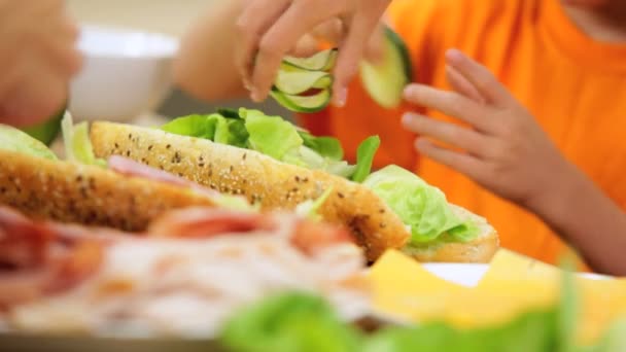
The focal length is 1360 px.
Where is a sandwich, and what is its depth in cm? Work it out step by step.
Location: (307, 177)
Opposite edges: (97, 121), (495, 239)
Span in the image = √((495 - 97)² + (239 - 121)²) = 415 px
Real span ≈ 25.0 cm
Depth = focal length · real span / span in the image = 1360 · 25.0 / 415 = 81.9 cm
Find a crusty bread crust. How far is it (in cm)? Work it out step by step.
Location: (257, 181)
Opposite edges: (91, 129), (406, 231)
Span in the image = √((406 - 91)² + (231 - 129)²) = 331 px
Real span ≈ 18.7 cm
Depth = focal length · real span / span in the image = 1360 · 18.7 / 331 = 76.8 cm
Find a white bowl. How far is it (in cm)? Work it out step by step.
Location: (122, 73)
Opposite edges: (69, 107), (175, 39)
Span in the image = √((175 - 69)² + (107 - 39)²) = 126 px
Real span ≈ 11.8 cm
Depth = focal length · real span / span in the image = 1360 · 11.8 / 126 = 127.4 cm
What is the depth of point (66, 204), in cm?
62.1
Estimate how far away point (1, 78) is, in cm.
88.4
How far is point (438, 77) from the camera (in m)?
1.337
